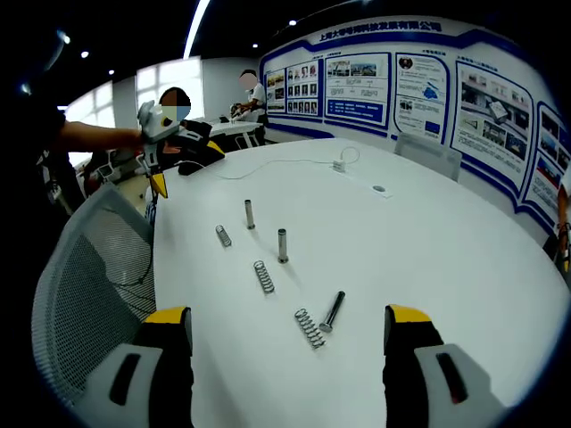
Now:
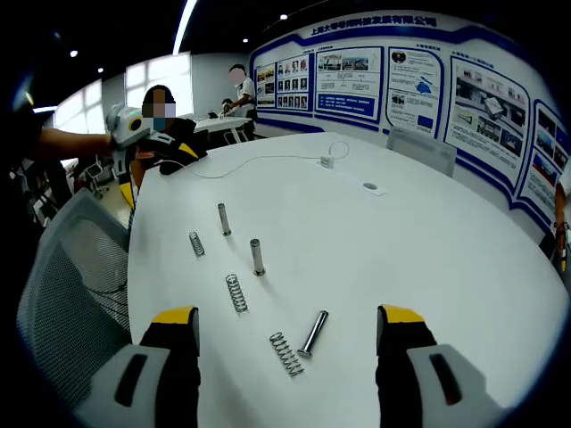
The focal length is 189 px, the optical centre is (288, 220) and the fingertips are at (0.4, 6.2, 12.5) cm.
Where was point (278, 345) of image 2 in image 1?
[302, 320]
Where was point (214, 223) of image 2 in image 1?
[239, 218]
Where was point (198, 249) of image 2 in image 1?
[225, 240]
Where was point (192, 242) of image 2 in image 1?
[219, 235]
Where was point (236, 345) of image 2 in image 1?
[264, 322]
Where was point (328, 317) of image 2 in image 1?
[345, 297]
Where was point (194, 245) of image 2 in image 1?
[220, 237]
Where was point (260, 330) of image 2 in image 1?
[285, 308]
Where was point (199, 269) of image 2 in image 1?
[226, 258]
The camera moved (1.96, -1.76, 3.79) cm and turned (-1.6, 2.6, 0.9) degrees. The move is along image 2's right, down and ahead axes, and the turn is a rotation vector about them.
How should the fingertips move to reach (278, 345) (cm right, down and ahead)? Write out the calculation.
In image 1: (302, 320)
Lens distortion: too large to triangulate
Estimated depth ≈ 17.0 cm
Right of the camera ≈ -1.1 cm
Down from the camera ≈ 13.3 cm
From the fingertips = (right, down, depth) − fingertips = (-1.1, 13.3, 17.0) − (0.4, 6.2, 12.5) = (-1.5, 7.1, 4.5) cm
Would the fingertips close on that exact spot? no
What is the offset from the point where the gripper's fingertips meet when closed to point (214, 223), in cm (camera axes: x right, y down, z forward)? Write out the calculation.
In image 1: (239, 218)
Lens distortion: too large to triangulate
Estimated depth ≈ 34.4 cm
Right of the camera ≈ -14.3 cm
Down from the camera ≈ 0.5 cm
From the fingertips = (right, down, depth) − fingertips = (-14.3, 0.5, 34.4) − (0.4, 6.2, 12.5) = (-14.7, -5.7, 21.9) cm
Would the fingertips close on that exact spot? no
